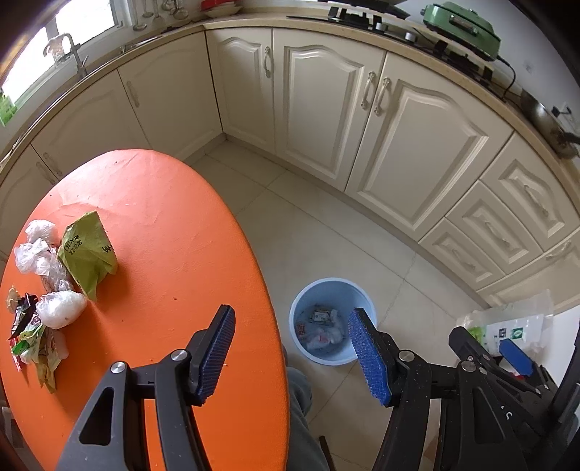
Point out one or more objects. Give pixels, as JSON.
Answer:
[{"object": "glossy green wrapper", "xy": [86, 249]}]

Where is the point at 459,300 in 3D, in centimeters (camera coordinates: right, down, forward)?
(82.0, 22.5, 85.0)

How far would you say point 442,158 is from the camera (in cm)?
52.1

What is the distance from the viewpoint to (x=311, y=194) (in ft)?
3.430

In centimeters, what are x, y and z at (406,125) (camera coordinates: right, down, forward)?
(34.5, -38.3, 52.2)

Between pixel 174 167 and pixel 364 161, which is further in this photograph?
pixel 364 161

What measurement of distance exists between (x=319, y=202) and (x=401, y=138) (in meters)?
0.512

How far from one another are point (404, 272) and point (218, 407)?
956 mm

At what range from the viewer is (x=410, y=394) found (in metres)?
0.054

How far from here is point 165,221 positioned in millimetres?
175

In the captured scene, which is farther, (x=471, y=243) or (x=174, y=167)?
(x=471, y=243)

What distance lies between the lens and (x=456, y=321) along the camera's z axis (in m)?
0.807

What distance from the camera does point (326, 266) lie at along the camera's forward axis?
904 millimetres

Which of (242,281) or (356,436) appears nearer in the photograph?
(242,281)

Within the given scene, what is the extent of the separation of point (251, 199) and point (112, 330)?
0.948 metres

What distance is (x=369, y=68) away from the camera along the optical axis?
0.442 meters

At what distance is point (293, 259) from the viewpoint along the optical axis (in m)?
0.912

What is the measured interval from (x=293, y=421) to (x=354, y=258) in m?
0.737
